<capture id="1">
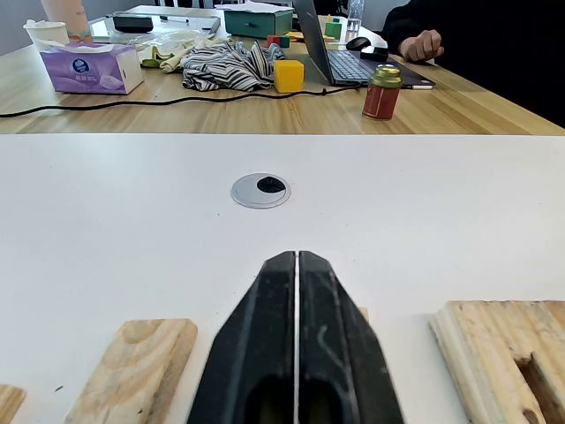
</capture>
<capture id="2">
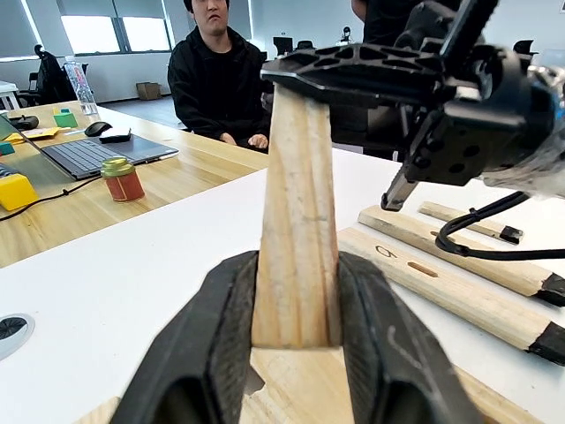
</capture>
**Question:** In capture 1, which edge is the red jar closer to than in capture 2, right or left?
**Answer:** right

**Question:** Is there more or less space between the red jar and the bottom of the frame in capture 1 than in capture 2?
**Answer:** more

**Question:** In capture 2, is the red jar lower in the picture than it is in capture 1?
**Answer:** yes

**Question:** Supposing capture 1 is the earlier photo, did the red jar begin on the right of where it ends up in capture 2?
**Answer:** yes

